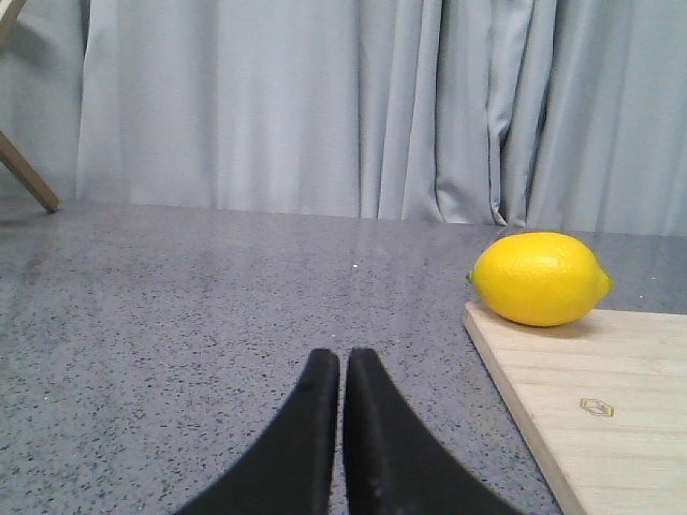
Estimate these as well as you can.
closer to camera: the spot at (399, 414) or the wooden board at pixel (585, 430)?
The spot at (399, 414)
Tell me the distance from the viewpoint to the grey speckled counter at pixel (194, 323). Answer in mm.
Approximately 384 mm
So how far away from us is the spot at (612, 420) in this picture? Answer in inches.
Approximately 10.9 in
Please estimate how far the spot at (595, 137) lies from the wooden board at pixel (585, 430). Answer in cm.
Approximately 56.3 cm
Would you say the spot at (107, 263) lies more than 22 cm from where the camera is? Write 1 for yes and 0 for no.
1
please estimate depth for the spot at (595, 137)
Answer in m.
Approximately 0.728 m
